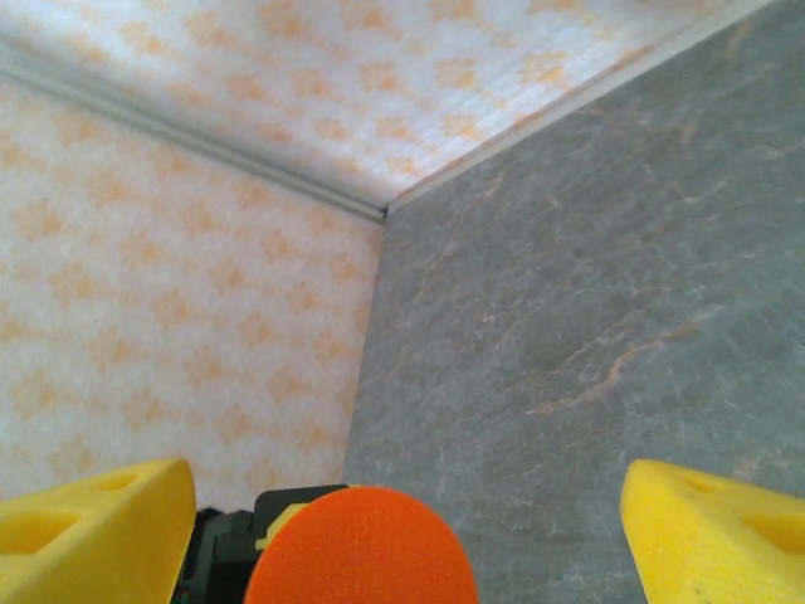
The round orange-red cap — how much sideways and how much up or down to line up (cm)? Reply in plain English.
In the plane at right angles to the fingers, the tool must move to align with the round orange-red cap by 1.0 cm to the left and 2.5 cm down.
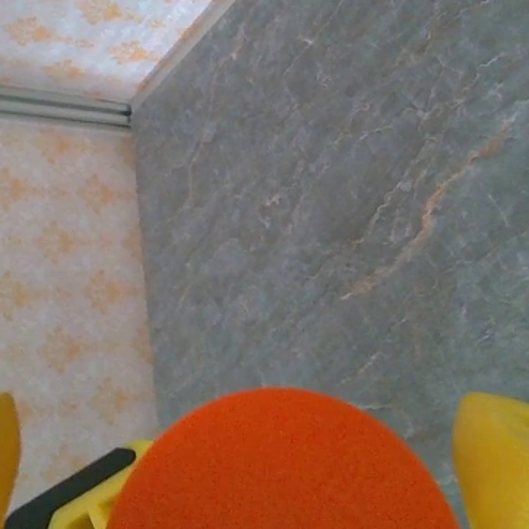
The orange lid — how much sideways and how much up or down to line up (cm)? Reply in plain English.
In the plane at right angles to the fingers, the tool must move to align with the orange lid by 0.6 cm to the right and 0.2 cm down.
